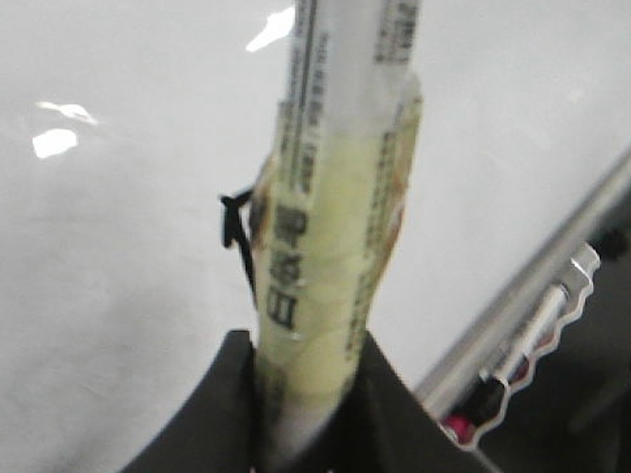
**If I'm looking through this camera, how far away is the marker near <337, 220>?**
7.7 cm.

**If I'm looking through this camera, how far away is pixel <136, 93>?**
16.1 cm.

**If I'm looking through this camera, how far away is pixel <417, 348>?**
26.0 cm.

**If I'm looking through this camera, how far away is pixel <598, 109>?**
34.8 cm.

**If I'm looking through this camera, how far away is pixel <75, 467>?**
16.3 cm.

